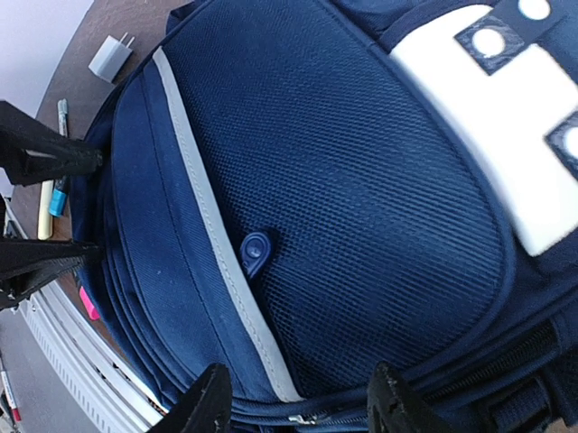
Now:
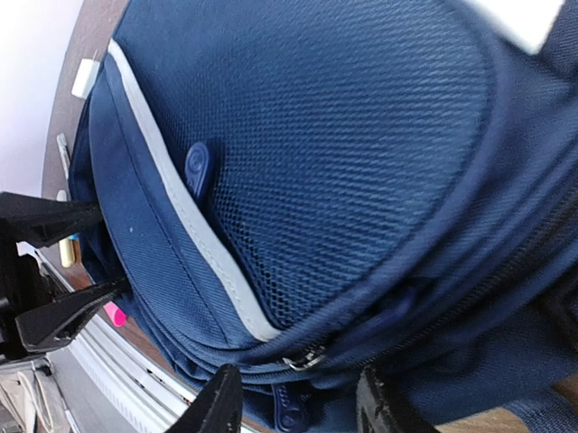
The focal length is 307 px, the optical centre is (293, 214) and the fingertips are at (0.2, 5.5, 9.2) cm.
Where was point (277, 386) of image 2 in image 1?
[265, 427]
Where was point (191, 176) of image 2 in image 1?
[246, 259]
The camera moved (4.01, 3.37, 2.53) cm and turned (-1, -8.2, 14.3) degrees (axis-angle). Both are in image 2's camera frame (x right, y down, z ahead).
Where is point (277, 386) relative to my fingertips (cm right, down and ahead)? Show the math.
In image 1: (265, 427)
Lens distortion: too large to triangulate
Depth by eye ≈ 10.0 cm
Right of the camera ≈ -0.6 cm
Down from the camera ≈ 6.3 cm
Offset = (right, down, depth) − fingertips = (-0.6, 6.3, 10.0) − (0.2, 5.5, 9.2) = (-0.8, 0.8, 0.8) cm
Between the fingers? maybe
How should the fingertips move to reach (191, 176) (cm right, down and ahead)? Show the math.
In image 1: (246, 259)
Lens distortion: small
With the camera's turn undone = (246, 259) rotated by (1, 8.2, -14.3) degrees = (302, 258)
Disparity in x = 302 − 191 = 111 px
Pixels from centre = 302 − 293 = 9 px
Depth = (focal length × move right − pixels from centre × move ahead) / disparity = (307 × 4.01 − 9 × 2.53) / 111 = (1231.07 − 22.77) / 111 = 1208.3 / 111 = 10.9 cm
Right of the camera ≈ -3.8 cm
Down from the camera ≈ -1.4 cm
Offset = (right, down, depth) − fingertips = (-3.8, -1.4, 10.9) − (0.2, 5.5, 9.2) = (-4.0, -6.9, 1.7) cm
Between the fingers? no
